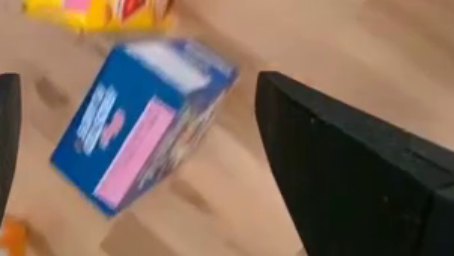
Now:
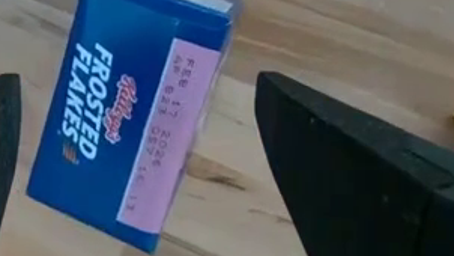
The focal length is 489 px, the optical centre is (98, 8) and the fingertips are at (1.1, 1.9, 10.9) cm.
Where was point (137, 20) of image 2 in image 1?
[135, 79]
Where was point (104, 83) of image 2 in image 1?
[108, 109]
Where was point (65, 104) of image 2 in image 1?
[84, 114]
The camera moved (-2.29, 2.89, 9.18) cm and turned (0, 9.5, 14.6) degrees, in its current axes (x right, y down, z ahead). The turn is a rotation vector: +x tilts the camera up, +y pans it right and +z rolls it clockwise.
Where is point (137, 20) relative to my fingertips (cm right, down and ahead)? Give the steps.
In image 1: (135, 79)
Lens distortion: small
Without the rotation = (135, 79) rotated by (0, -9.5, -14.6) degrees = (71, 78)
Parallax in x = 71 - 137 = -66 px
Pixels from centre = 71 - 98 = -27 px
Depth = (focal length × move right - pixels from centre × move ahead) / parallax = (489 × (-2.29) - (-27) × 9.18) / (-66) = (-1119.81 - (-247.86)) / (-66) = -871.95 / (-66) = 13.2 cm
Right of the camera = (x - centre x) × depth / focal length = (137 - 98) × 13.2 / 489 = 1.1 cm
Down from the camera = (y - centre y) × depth / focal length = (20 - 8) × 13.2 / 489 = 0.3 cm
Offset = (right, down, depth) - fingertips = (1.1, 0.3, 13.2) - (1.1, 1.9, 10.9) = (0.0, -1.6, 2.3) cm
Between the fingers? no
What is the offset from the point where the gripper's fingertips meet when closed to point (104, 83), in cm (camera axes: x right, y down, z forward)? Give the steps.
In image 1: (108, 109)
Lens distortion: small
Without the rotation = (108, 109) rotated by (0, -9.5, -14.6) degrees = (53, 114)
Parallax in x = 53 - 104 = -51 px
Pixels from centre = 53 - 98 = -45 px
Depth = (focal length × move right - pixels from centre × move ahead) / parallax = (489 × (-2.29) - (-45) × 9.18) / (-51) = (-1119.81 - (-413.1)) / (-51) = -706.71 / (-51) = 13.9 cm
Right of the camera = (x - centre x) × depth / focal length = (104 - 98) × 13.9 / 489 = 0.2 cm
Down from the camera = (y - centre y) × depth / focal length = (83 - 8) × 13.9 / 489 = 2.1 cm
Offset = (right, down, depth) - fingertips = (0.2, 2.1, 13.9) - (1.1, 1.9, 10.9) = (-0.9, 0.2, 3.0) cm
Between the fingers? no
